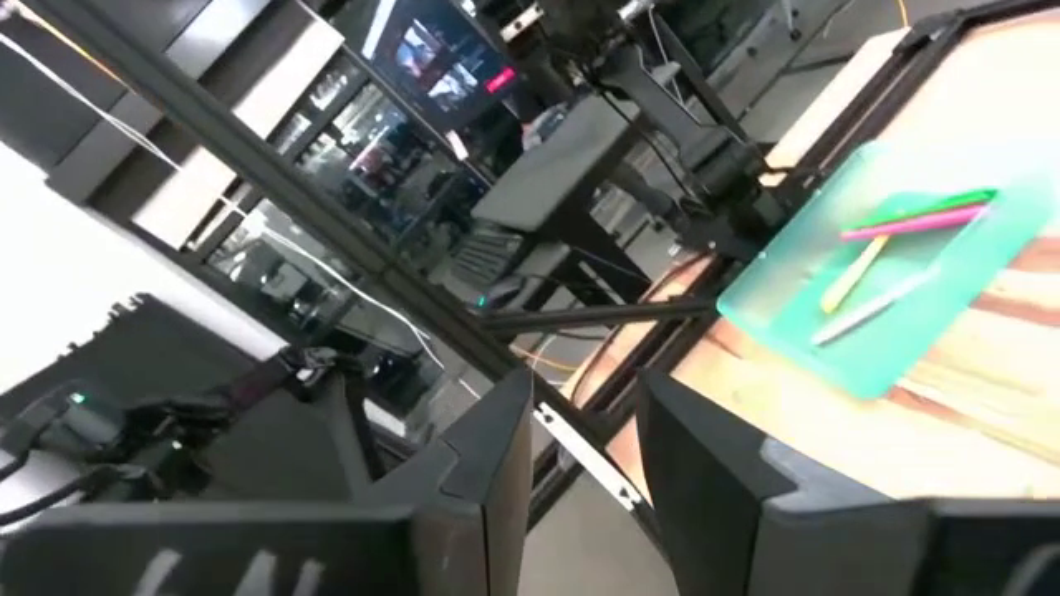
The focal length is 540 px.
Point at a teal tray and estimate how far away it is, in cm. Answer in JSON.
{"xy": [770, 300], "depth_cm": 60.7}
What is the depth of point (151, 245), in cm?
316.4
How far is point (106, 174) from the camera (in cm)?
293.4
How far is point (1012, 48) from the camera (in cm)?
61.8
